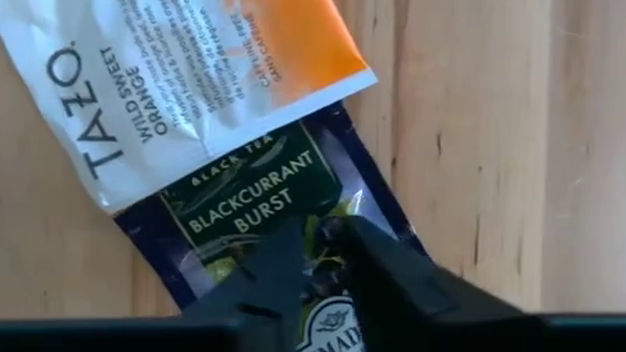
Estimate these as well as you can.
From the viewpoint of this photo, the spot at pixel <69, 310> is 8.9cm away.
The dark sachet at <256, 206> is at a depth of 8.8cm.
The 3D distance between the white-orange sachet at <159, 61> and the dark sachet at <256, 206> comes to 3.7cm.
The z-distance from the camera to the white-orange sachet at <159, 61> is 8.2cm.
Between the spot at pixel <310, 295> and the spot at pixel <69, 310>, the distance is 5.5cm.
The spot at pixel <544, 110> is at a depth of 9.4cm.
